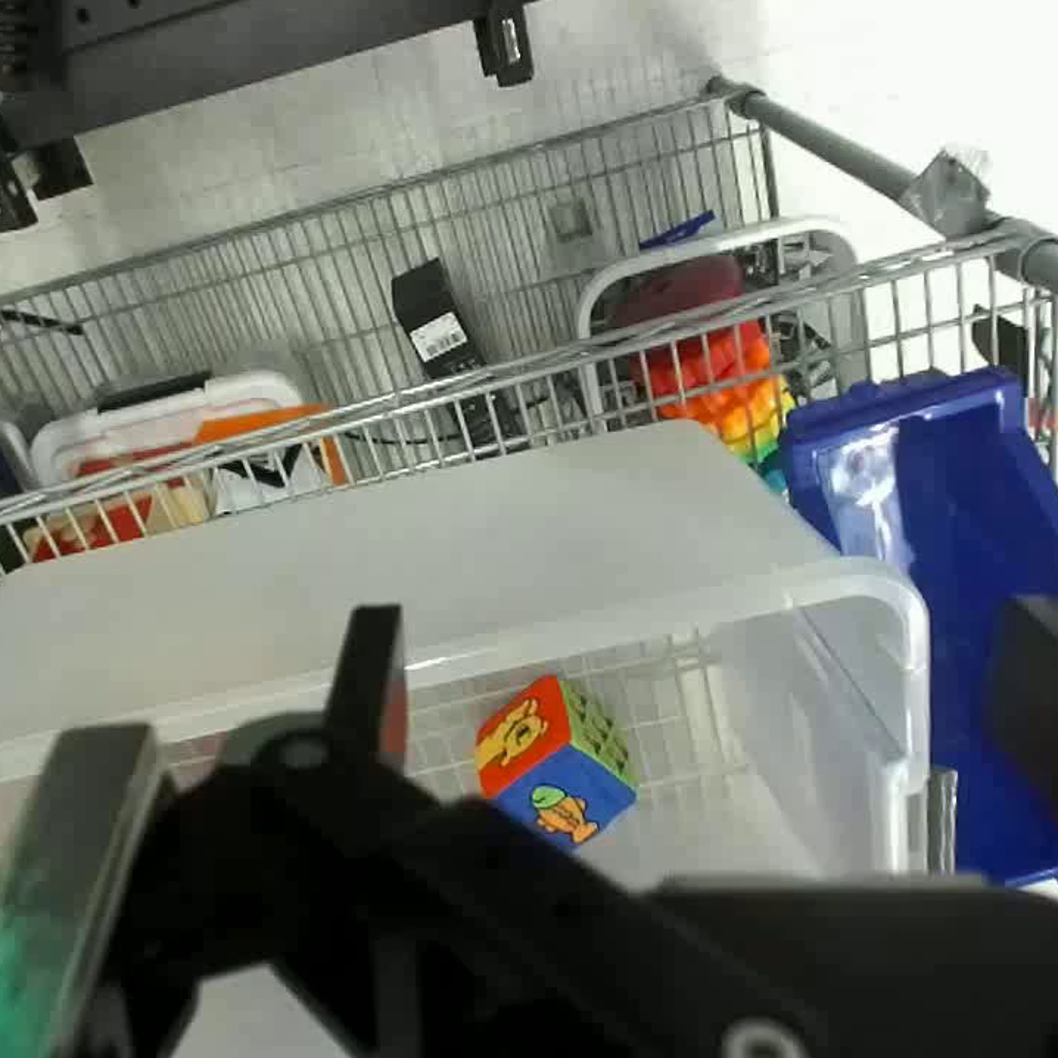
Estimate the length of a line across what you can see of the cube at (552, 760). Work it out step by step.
Real size: about 11.6 cm
Endpoints: (501, 709), (612, 820)
Size in the image = sqrt((612 - 501)^2 + (820 - 709)^2) = 157 px
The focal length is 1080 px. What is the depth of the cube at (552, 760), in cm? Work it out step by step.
Distance = focal length * real size / size in the image = 1080 * 11.6 / 157 = 79.8 cm
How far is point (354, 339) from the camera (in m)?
1.492
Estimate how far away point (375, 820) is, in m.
0.104
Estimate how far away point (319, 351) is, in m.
1.495
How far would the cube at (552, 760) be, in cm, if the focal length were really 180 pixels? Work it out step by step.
Distance = focal length * real size / size in the image = 180 * 11.6 / 157 = 13.3 cm
